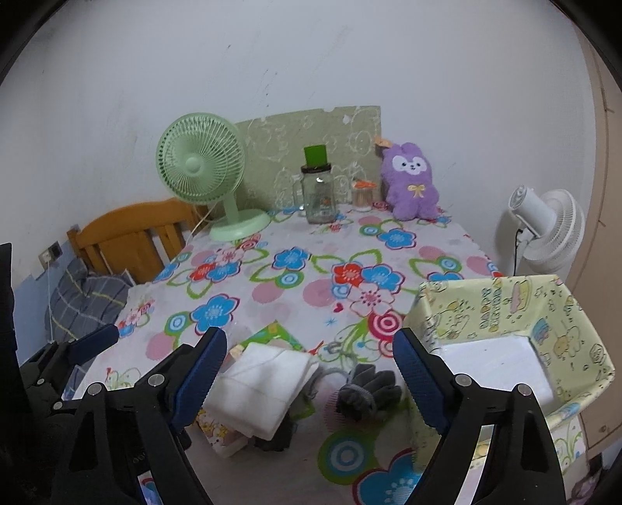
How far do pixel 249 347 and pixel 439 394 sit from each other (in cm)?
18.2

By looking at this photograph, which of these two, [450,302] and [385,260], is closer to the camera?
[450,302]

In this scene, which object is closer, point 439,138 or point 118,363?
point 118,363

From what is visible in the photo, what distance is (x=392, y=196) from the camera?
53.5 cm

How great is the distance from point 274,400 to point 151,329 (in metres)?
0.298

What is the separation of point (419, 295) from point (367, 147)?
530 millimetres

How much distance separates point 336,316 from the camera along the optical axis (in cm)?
31.4

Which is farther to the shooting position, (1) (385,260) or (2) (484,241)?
(2) (484,241)

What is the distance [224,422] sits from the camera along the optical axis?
146 millimetres

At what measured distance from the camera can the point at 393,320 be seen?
29.2 cm

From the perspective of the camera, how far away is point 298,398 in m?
0.222

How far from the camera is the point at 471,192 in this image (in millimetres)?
603

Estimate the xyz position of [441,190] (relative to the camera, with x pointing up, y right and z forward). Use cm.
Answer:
(22.8, 39.9, 61.9)

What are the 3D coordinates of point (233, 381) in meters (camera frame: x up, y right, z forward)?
(-0.091, -0.060, 0.168)

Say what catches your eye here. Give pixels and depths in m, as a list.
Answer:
- counter [272, 295]: 0.369 m

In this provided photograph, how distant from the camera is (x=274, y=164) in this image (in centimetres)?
63.3

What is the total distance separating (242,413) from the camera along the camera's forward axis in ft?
0.472

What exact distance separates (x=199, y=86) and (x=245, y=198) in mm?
395
